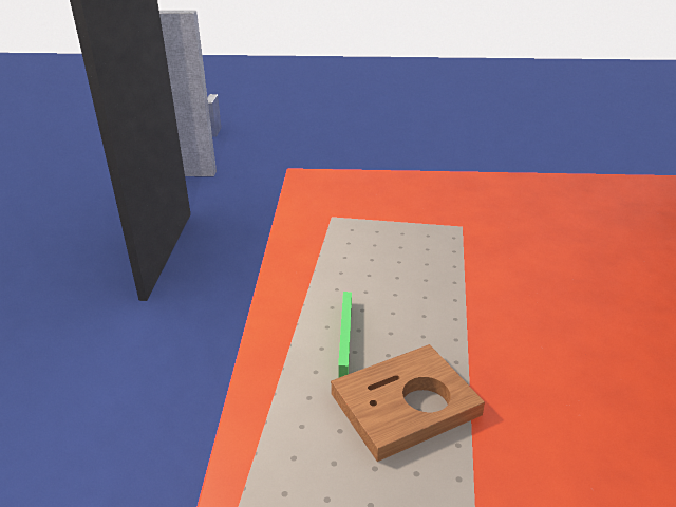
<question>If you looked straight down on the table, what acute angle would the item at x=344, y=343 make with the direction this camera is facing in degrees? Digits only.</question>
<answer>3</answer>
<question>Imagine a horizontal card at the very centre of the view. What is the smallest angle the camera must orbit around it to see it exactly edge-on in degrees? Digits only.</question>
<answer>33</answer>
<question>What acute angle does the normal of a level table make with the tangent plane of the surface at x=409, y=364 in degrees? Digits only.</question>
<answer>90</answer>
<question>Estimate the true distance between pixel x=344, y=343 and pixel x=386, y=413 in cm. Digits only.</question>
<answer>11.0</answer>
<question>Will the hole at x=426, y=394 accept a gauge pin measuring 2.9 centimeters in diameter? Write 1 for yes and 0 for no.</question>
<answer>1</answer>
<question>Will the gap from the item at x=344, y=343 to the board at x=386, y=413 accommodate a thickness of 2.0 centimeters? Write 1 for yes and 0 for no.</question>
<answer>0</answer>
